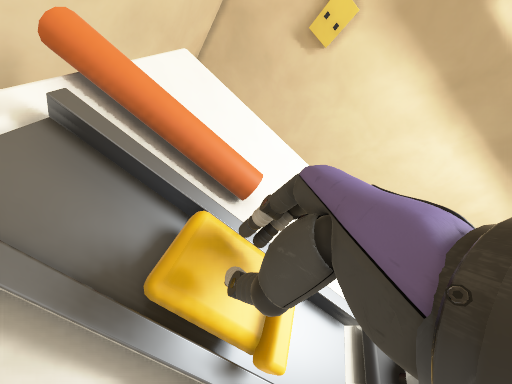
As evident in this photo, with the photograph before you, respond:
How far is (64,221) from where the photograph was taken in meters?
0.175

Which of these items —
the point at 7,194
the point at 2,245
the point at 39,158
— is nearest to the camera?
the point at 2,245

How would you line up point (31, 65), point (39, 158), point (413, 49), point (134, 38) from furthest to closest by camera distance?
point (413, 49) > point (134, 38) > point (31, 65) > point (39, 158)

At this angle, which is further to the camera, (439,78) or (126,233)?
(439,78)

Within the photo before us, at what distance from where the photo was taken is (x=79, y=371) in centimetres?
15.4

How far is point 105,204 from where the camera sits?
7.89 inches

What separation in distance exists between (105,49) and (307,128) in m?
1.618

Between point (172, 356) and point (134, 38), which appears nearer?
point (172, 356)

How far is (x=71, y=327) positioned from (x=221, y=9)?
179.2 centimetres

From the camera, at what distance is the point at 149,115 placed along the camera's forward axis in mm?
265

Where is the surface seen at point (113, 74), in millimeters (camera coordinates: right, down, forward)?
(-177, -146, 247)

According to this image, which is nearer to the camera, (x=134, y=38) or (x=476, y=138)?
(x=134, y=38)

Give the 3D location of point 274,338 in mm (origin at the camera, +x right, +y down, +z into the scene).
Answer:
(15, 122, 167)

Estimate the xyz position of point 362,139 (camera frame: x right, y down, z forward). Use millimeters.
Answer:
(864, -426, 1621)

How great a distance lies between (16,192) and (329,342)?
395mm

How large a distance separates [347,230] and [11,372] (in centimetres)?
23.6

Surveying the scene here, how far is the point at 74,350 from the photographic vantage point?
0.157 metres

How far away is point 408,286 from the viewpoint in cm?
4.7

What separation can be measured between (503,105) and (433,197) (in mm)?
782

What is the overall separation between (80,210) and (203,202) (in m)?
0.113

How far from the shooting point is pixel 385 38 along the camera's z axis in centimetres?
120.6

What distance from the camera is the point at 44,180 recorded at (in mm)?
180

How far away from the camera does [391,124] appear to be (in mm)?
1491
